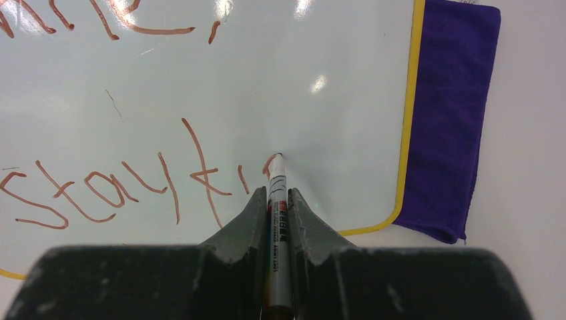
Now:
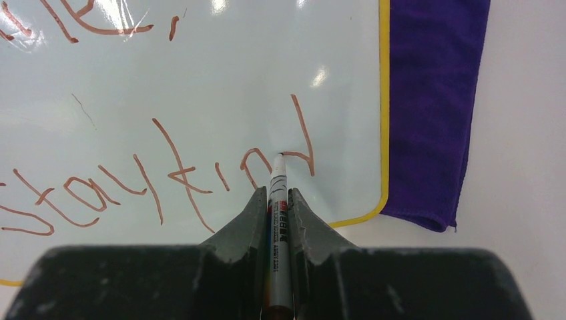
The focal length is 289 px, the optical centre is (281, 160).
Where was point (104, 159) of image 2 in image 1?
[128, 155]
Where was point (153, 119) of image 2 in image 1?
[182, 119]
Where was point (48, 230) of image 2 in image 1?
[62, 223]
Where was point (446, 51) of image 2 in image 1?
[458, 70]
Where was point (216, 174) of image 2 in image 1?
[238, 176]
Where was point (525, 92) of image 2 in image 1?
[532, 113]
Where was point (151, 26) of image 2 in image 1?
[193, 28]
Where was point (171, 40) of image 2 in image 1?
[210, 43]
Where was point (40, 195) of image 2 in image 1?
[59, 187]
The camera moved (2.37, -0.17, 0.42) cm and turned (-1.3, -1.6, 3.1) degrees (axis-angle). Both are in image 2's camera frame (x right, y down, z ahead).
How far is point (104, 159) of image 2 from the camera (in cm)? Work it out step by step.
Same point in image 1: (128, 155)
Lens distortion: small
Corrected for the turn = (128, 155) rotated by (1.3, 1.6, -3.1) degrees = (138, 157)
Disparity in x = 138 - 104 = 34 px
Pixels from centre = 138 - 281 = -143 px
Depth = (focal length * move right - pixels from centre * move ahead) / disparity = (289 * 2.37 - (-143) * 0.42) / 34 = (684.93 - (-60.06)) / 34 = 744.99 / 34 = 21.9 cm
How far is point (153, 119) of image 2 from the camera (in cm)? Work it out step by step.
Same point in image 1: (182, 119)
Lens distortion: small
Corrected for the turn = (182, 119) rotated by (1.3, 1.6, -3.1) degrees = (188, 118)
Disparity in x = 188 - 153 = 35 px
Pixels from centre = 188 - 281 = -93 px
Depth = (focal length * move right - pixels from centre * move ahead) / disparity = (289 * 2.37 - (-93) * 0.42) / 35 = (684.93 - (-39.06)) / 35 = 723.99 / 35 = 20.7 cm
